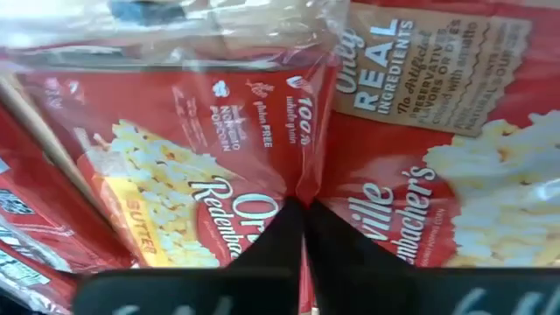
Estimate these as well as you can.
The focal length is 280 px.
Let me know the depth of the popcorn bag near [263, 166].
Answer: ~10.2 cm
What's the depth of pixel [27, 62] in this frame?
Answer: ~9.3 cm
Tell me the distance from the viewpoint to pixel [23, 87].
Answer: ~9.9 cm
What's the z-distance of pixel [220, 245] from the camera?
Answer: ~13.5 cm
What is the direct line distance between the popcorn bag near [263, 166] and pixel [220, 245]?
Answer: ~5.5 cm
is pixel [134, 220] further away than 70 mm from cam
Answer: yes
